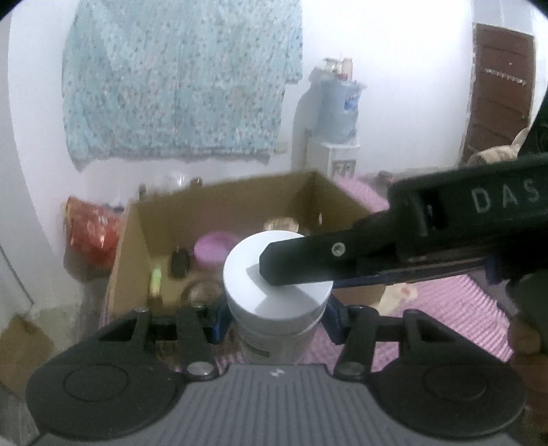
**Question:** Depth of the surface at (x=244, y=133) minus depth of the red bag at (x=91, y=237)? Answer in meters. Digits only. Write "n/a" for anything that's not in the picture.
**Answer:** 0.562

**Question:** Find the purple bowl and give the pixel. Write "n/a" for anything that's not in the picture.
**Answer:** n/a

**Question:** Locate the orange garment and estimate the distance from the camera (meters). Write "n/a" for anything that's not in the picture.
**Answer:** n/a

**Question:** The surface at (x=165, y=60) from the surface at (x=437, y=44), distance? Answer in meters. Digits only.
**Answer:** 2.170

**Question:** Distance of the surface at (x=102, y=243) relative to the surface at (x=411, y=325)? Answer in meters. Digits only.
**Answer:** 1.058

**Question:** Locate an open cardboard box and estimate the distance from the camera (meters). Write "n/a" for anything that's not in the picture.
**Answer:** (x=223, y=196), 0.387 metres

